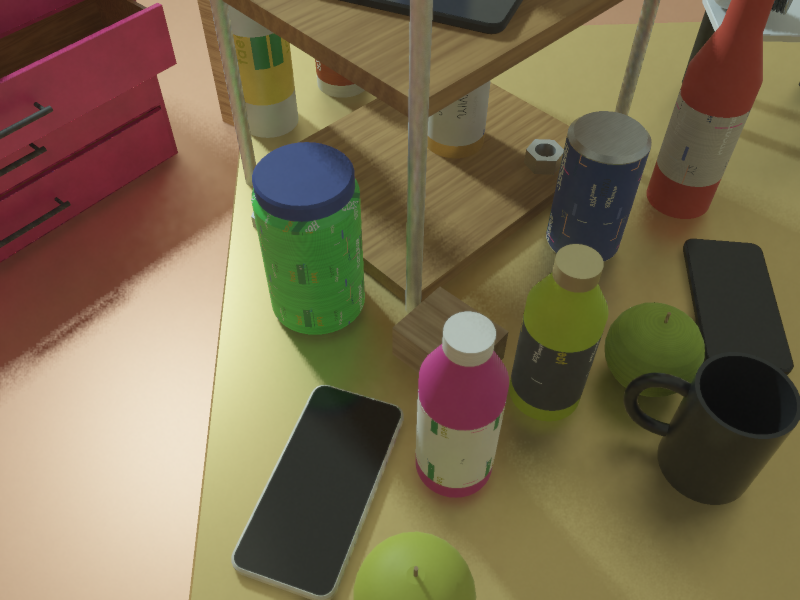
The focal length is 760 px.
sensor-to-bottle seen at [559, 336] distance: 49.4 cm.
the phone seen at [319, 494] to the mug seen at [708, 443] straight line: 25.9 cm.
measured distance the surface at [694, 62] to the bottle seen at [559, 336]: 29.0 cm.
